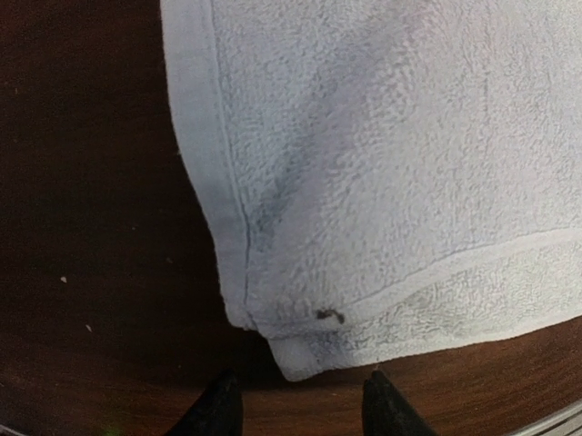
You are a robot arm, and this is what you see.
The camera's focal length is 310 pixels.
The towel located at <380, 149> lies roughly 79 millimetres from the fingertips.
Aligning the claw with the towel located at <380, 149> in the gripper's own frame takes 22 millimetres to the right and 72 millimetres up.
